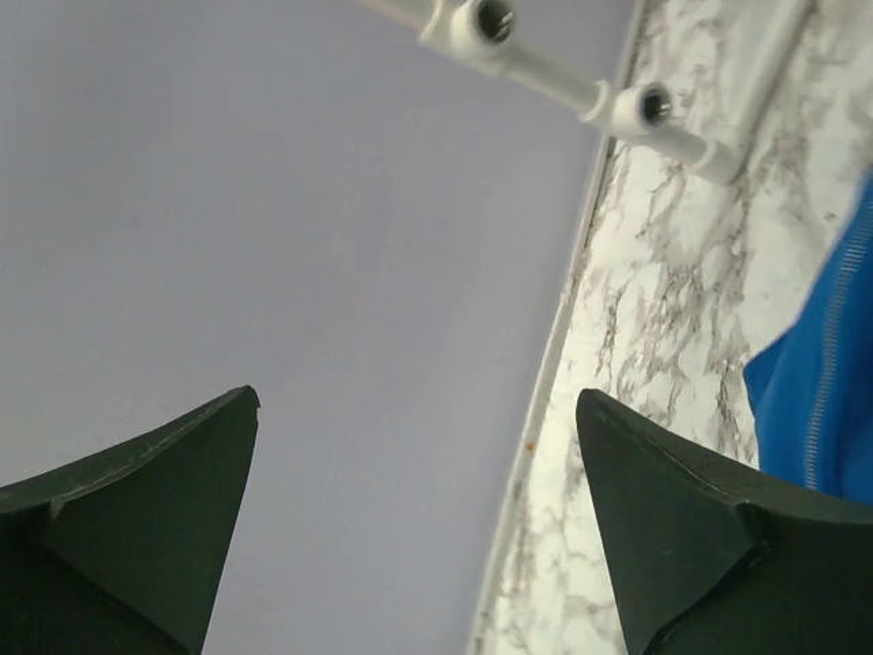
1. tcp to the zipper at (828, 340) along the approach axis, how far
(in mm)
96
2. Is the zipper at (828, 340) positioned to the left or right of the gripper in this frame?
right
